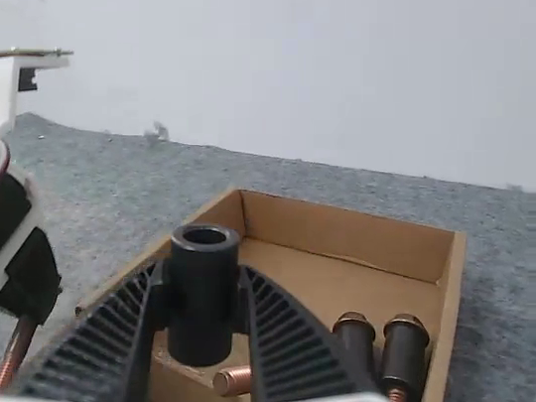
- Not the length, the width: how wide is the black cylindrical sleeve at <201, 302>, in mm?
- roughly 16 millimeters
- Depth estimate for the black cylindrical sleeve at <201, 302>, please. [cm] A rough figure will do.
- It's 11 centimeters away.
